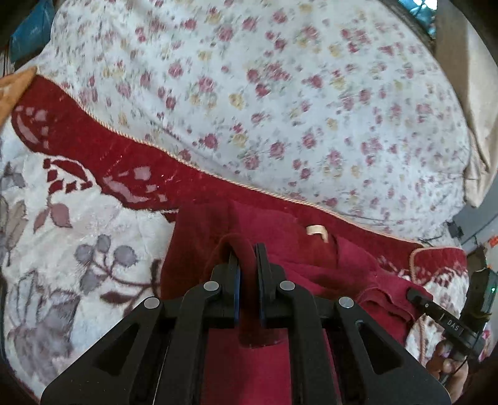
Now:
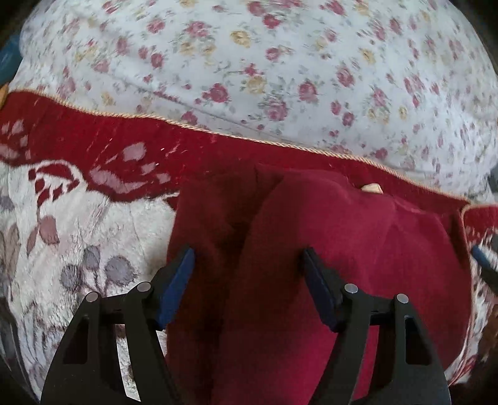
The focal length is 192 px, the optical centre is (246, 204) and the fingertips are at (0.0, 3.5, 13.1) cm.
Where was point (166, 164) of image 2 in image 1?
[165, 188]
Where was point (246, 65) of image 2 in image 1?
[235, 123]
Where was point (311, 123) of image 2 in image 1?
[275, 174]
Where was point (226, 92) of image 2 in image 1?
[216, 141]
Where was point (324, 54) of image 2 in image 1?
[295, 121]
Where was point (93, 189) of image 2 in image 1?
[109, 194]
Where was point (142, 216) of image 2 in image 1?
[145, 222]
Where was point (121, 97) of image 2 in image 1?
[135, 123]
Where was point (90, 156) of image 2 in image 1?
[102, 165]
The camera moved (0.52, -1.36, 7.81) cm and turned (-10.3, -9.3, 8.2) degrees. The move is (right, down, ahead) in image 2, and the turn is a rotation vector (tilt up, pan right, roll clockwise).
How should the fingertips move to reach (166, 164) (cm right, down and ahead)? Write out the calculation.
In image 1: (165, 188)
Lens distortion: small
With the camera's turn undone = (165, 188) rotated by (10.3, 9.3, -8.2) degrees = (194, 164)
Shift in x = 194 - 166 = 28 px
Pixels from centre = 194 - 246 = -52 px
Depth = (focal length × move right - pixels from centre × move ahead) / shift = (192 × 0.52 - (-52) × 7.81) / 28 = (99.84 - (-406.12)) / 28 = 505.96 / 28 = 18.1 cm
Right of the camera ≈ -8.1 cm
Down from the camera ≈ -4.1 cm
From the fingertips = (right, down, depth) - fingertips = (-8.1, -4.1, 18.1) - (0.0, 3.5, 13.1) = (-8.1, -7.6, 5.0) cm
If I closed now, would that point be between the fingertips? no
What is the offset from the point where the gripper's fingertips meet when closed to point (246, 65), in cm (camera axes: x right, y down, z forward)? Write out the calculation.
In image 1: (235, 123)
Lens distortion: too large to triangulate
Depth by eye ≈ 18.6 cm
Right of the camera ≈ -0.1 cm
Down from the camera ≈ -16.6 cm
From the fingertips = (right, down, depth) - fingertips = (-0.1, -16.6, 18.6) - (0.0, 3.5, 13.1) = (-0.1, -20.1, 5.5) cm
If I closed now, would that point be between the fingertips? no
